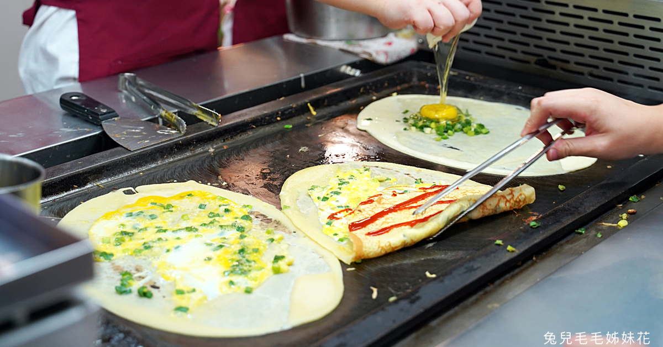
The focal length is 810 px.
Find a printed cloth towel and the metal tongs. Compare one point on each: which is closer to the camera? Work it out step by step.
Printed cloth towel: at (371, 46), depth ~ 124.5 cm
Metal tongs: at (505, 178), depth ~ 76.5 cm
Depths: 76.5 < 124.5
Closer: metal tongs
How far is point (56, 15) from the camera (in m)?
1.114
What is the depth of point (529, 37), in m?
1.118
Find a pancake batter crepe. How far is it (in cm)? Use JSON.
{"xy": [203, 261], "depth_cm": 72.3}
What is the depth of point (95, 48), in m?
1.131
